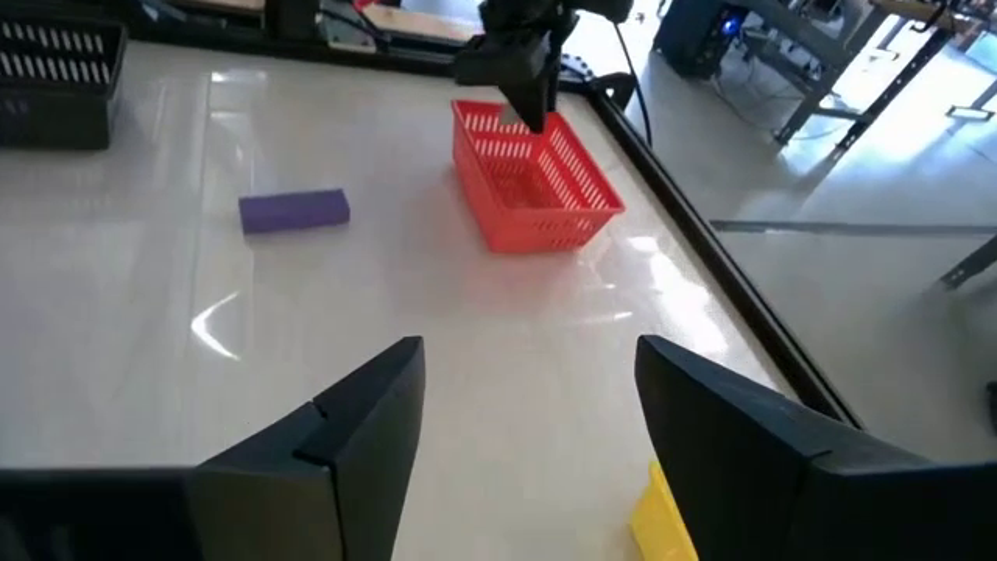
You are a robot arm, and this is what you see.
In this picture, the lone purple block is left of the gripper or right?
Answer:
left
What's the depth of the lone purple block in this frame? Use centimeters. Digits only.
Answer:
36.3
